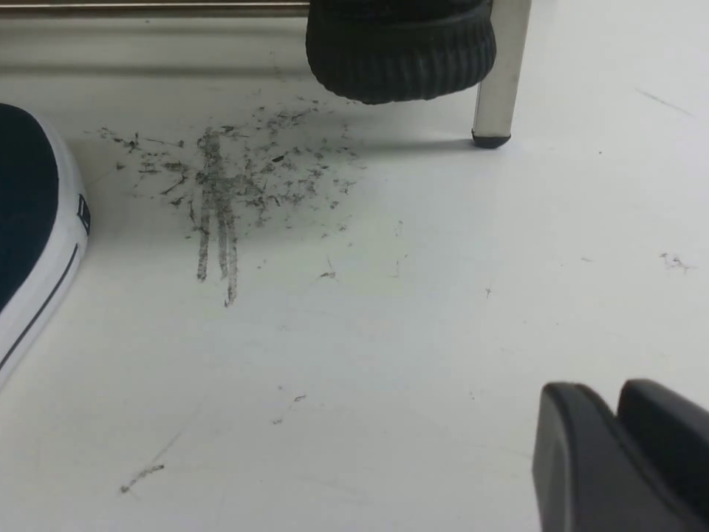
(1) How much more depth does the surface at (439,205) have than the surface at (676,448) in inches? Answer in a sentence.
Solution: Compared with the surface at (676,448), the surface at (439,205) is farther from the lens by 10.0 in.
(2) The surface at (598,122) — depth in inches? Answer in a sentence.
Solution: Looking through the camera, the surface at (598,122) is about 15.7 in away.
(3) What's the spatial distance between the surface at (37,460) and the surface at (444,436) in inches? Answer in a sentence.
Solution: The segment joining the surface at (37,460) and the surface at (444,436) has a length of 6.1 in.
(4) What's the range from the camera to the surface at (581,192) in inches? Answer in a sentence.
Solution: From where the picture was taken, the surface at (581,192) is about 14.0 in away.
